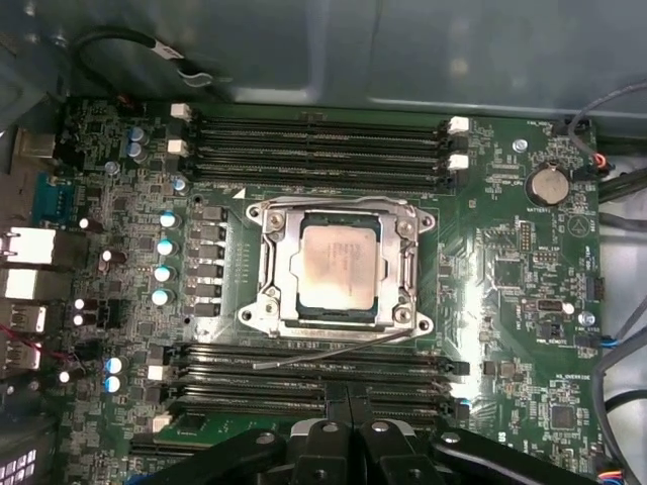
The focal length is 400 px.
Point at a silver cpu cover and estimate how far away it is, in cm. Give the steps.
Location: (338, 273)
Edges: (260, 265), (416, 270)
Size in pixels = √((416 − 260)² + (270 − 265)²) = 156 px
Physical size ≈ 8.2 cm
Depth = focal length × physical size ÷ size in pixels = 400 × 8.2 ÷ 156 = 21.0 cm
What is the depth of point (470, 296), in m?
0.215
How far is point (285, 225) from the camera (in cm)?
21.5
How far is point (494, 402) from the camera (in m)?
0.208
